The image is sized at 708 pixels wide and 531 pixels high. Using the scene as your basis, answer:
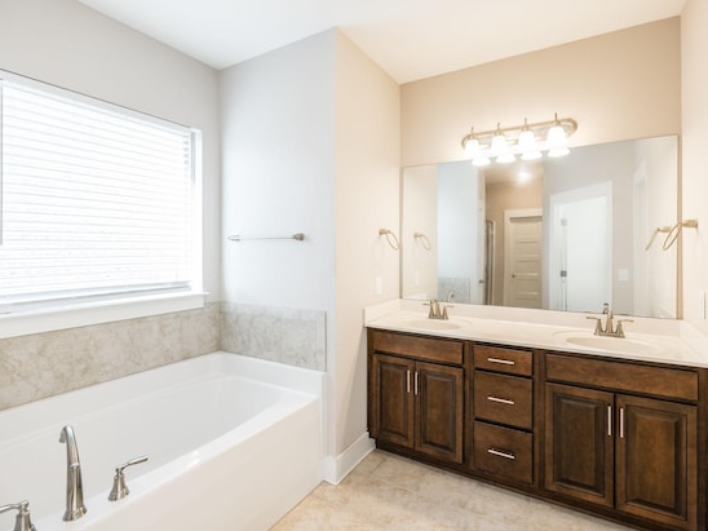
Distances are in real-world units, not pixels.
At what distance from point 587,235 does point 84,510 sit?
108 inches

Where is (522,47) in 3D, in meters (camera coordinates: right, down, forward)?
(1.08, -1.39, 2.35)

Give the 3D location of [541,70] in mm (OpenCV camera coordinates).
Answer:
(1215, -1258, 2378)

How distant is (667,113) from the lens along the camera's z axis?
2035mm

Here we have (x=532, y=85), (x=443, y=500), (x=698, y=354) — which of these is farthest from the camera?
(x=532, y=85)

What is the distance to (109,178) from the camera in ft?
7.25

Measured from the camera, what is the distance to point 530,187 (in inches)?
97.4

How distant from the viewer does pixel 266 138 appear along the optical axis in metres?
2.47

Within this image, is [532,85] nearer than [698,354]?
No

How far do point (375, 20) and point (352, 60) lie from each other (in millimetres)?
284

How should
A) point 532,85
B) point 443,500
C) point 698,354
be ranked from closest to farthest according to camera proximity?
point 698,354
point 443,500
point 532,85

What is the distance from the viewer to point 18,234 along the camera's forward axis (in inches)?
73.4

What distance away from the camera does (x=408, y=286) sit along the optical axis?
2.91m

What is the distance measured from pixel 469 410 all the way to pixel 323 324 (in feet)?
3.19

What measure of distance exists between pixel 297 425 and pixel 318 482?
43cm

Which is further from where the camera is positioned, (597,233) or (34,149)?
(597,233)

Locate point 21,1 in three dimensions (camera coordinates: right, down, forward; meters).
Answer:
(-1.55, -1.23, 1.81)

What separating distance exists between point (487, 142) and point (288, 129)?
135 cm

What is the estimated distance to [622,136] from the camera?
2165mm

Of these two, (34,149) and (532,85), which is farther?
(532,85)

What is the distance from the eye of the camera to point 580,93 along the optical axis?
2.28 meters

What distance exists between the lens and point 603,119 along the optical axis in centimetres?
222

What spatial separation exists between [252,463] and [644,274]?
2.34 meters
